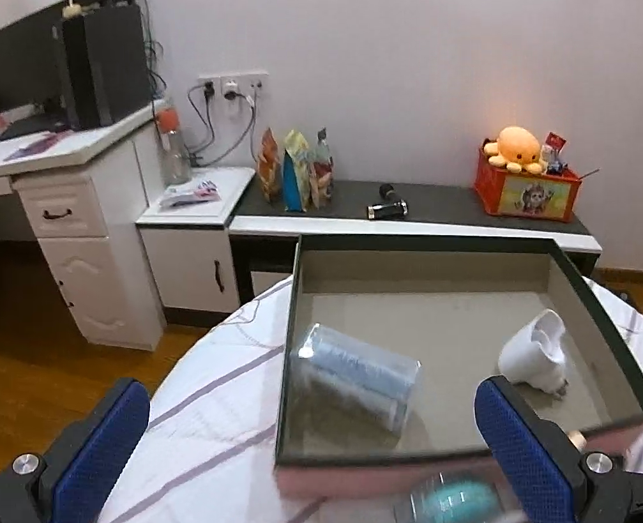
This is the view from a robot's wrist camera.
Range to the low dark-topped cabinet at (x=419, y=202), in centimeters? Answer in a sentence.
I'd estimate 125.2 cm.

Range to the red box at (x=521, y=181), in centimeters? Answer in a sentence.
I'd estimate 111.0 cm.

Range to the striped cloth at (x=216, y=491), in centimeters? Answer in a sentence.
I'd estimate 22.8 cm.

